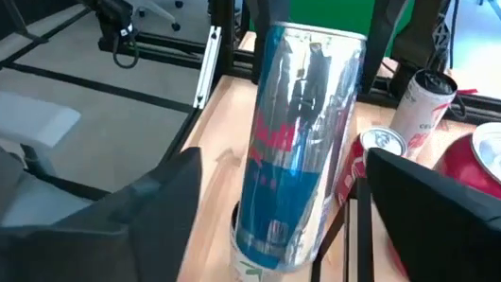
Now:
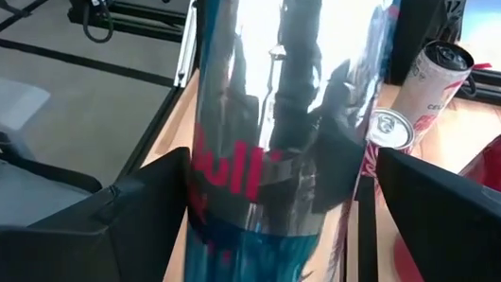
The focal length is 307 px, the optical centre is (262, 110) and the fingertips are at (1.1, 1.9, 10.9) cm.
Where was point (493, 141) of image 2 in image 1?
[451, 145]
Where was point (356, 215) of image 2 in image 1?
[356, 212]
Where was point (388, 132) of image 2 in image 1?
[383, 146]
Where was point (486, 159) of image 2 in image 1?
[446, 158]
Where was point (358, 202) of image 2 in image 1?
[357, 202]
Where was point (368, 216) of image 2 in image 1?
[365, 217]
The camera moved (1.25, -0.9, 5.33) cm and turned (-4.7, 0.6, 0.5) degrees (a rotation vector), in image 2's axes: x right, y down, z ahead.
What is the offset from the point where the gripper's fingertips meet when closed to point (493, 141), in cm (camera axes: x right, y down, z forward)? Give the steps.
Match in image 1: (451, 145)
Lens distortion: small
Corrected for the turn = (451, 145) rotated by (4.7, -0.6, -0.5) degrees = (446, 118)
Parallax in x = 446 - 493 = -47 px
Pixels from centre = 446 - 262 = 184 px
Depth = (focal length * move right - pixels from centre * move ahead) / parallax = (307 * 1.25 - 184 * 5.33) / (-47) = (383.75 - 980.72) / (-47) = -596.97 / (-47) = 12.7 cm
Right of the camera = (x - centre x) * depth / focal length = (493 - 262) * 12.7 / 307 = 9.6 cm
Down from the camera = (y - centre y) * depth / focal length = (141 - 110) * 12.7 / 307 = 1.3 cm
Offset = (right, down, depth) - fingertips = (9.6, 1.3, 12.7) - (1.1, 1.9, 10.9) = (8.5, -0.6, 1.8) cm
Is that point where the fingertips would close? no
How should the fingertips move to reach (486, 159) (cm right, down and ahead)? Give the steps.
Match in image 1: (446, 158)
Lens distortion: small
Corrected for the turn = (446, 158) rotated by (4.7, -0.6, -0.5) degrees = (440, 131)
Parallax in x = 440 - 486 = -46 px
Pixels from centre = 440 - 262 = 178 px
Depth = (focal length * move right - pixels from centre * move ahead) / parallax = (307 * 1.25 - 178 * 5.33) / (-46) = (383.75 - 948.74) / (-46) = -564.99 / (-46) = 12.3 cm
Right of the camera = (x - centre x) * depth / focal length = (486 - 262) * 12.3 / 307 = 9.0 cm
Down from the camera = (y - centre y) * depth / focal length = (159 - 110) * 12.3 / 307 = 2.0 cm
Offset = (right, down, depth) - fingertips = (9.0, 2.0, 12.3) - (1.1, 1.9, 10.9) = (7.9, 0.1, 1.4) cm
Is that point where the fingertips would close? no
